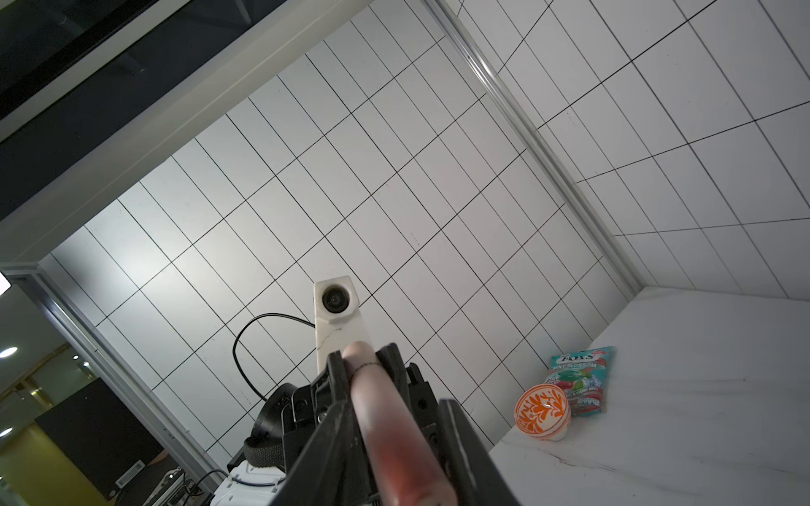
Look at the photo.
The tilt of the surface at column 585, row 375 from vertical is 81 deg.
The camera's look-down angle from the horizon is 4 deg.
